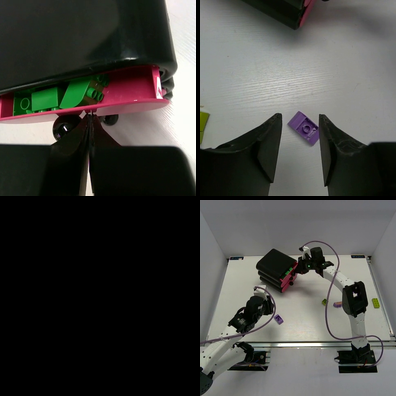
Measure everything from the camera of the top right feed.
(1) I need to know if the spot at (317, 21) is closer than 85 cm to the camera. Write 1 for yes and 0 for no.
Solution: 1
